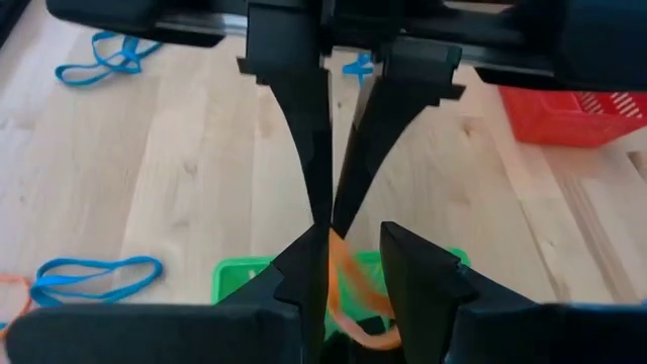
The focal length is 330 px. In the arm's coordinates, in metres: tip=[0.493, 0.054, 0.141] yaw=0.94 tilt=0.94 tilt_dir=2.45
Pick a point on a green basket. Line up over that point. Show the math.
Green basket: at (237, 269)
Going straight down, the gripper lands at: (323, 324)
Offset right in the picture ≈ -0.054 m
Offset up in the picture ≈ 0.018 m
Picture right, in the arm's axes = (cos(yaw), sin(yaw)) = (cos(0.94), sin(0.94)) = (0.590, 0.808)
Picture up, in the arm's axes = (-sin(yaw), cos(yaw)) = (-0.808, 0.590)
Move = offset right × picture right + offset up × picture up = -0.054 × (0.590, 0.808) + 0.018 × (-0.808, 0.590) = (-0.046, -0.033) m
Target = tip + move = (0.493, 0.054) + (-0.046, -0.033) = (0.447, 0.021) m
Length of the move = √((-0.046)² + (-0.033)²) = 0.057 m
Lined up to begin with (within 0.02 m)? 0.057 ≥ 0.02, so no
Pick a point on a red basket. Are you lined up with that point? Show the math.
Red basket: at (576, 119)
Going straight down, the gripper lands at: (323, 324)
Offset right in the picture ≈ 0.219 m
Offset up in the picture ≈ 0.163 m
Picture right, in the arm's axes = (cos(yaw), sin(yaw)) = (cos(0.94), sin(0.94)) = (0.590, 0.808)
Picture up, in the arm's axes = (-sin(yaw), cos(yaw)) = (-0.808, 0.590)
Move = offset right × picture right + offset up × picture up = 0.219 × (0.590, 0.808) + 0.163 × (-0.808, 0.590) = (-0.002, 0.273) m
Target = tip + move = (0.493, 0.054) + (-0.002, 0.273) = (0.491, 0.327) m
Length of the move = √((-0.002)² + 0.273²) = 0.273 m
Lined up (within 0.02 m)? 0.273 ≥ 0.02, so no
